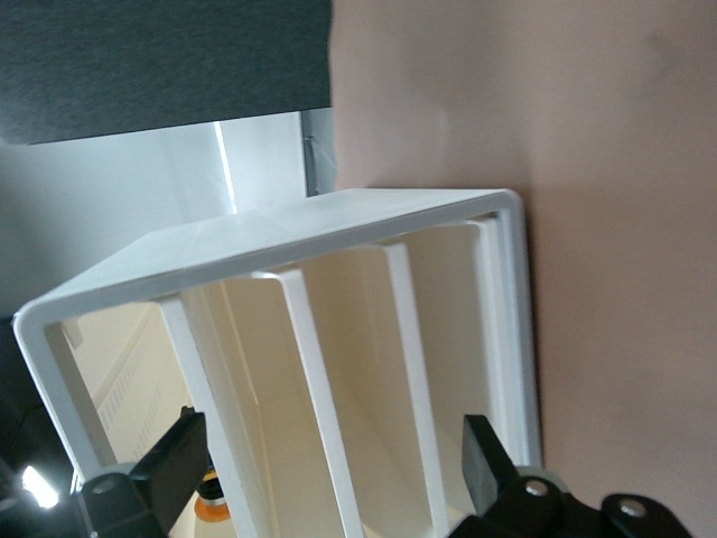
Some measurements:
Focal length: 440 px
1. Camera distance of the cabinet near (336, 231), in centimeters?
About 24.7 centimeters.
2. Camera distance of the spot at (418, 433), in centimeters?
About 30.3 centimeters.
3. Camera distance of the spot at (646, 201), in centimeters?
About 20.3 centimeters.
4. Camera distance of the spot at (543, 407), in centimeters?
About 31.8 centimeters.
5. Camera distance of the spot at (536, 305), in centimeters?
About 30.0 centimeters.
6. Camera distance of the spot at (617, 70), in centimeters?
About 20.3 centimeters.
